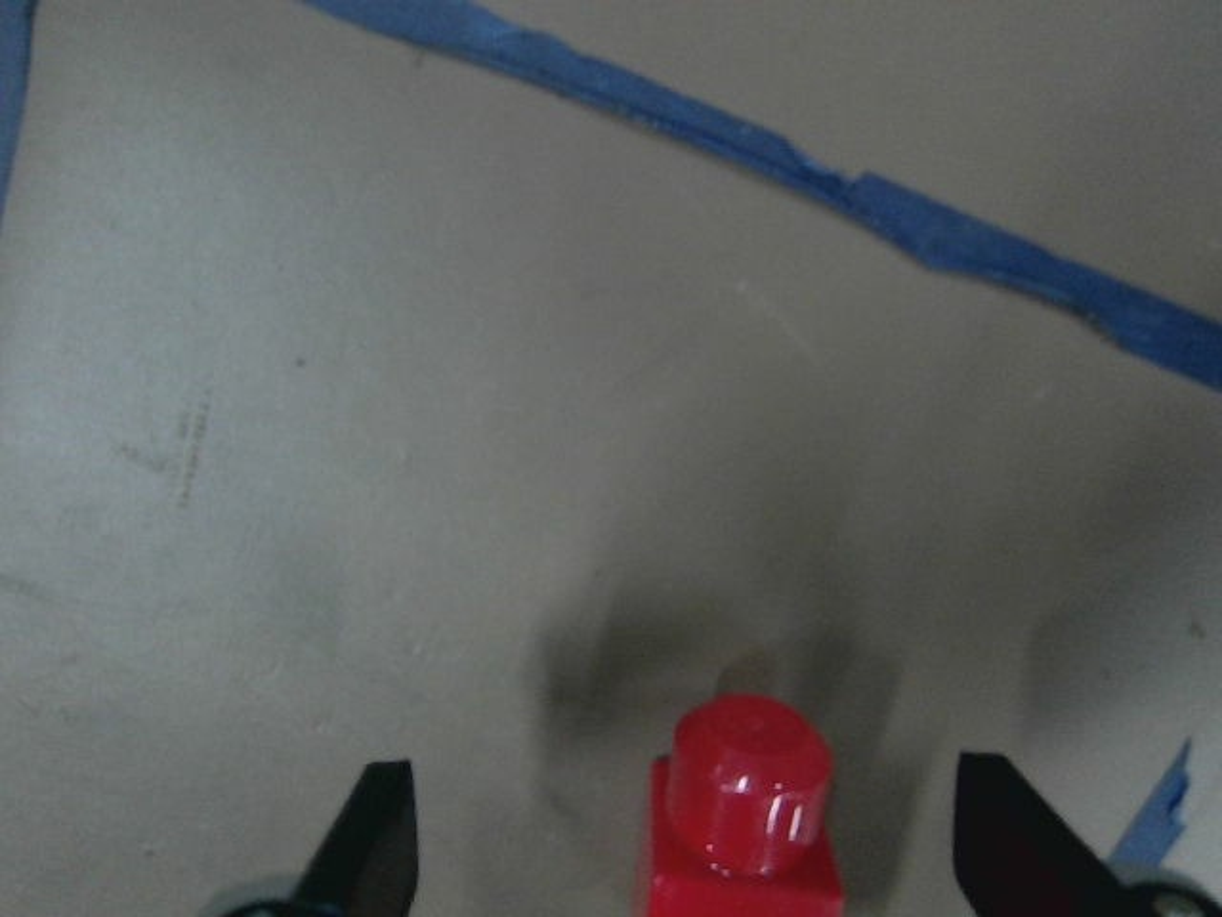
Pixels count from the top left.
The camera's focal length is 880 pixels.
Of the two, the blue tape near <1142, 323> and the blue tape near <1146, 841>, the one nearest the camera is the blue tape near <1142, 323>.
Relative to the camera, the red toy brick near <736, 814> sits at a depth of 14.1 centimetres.
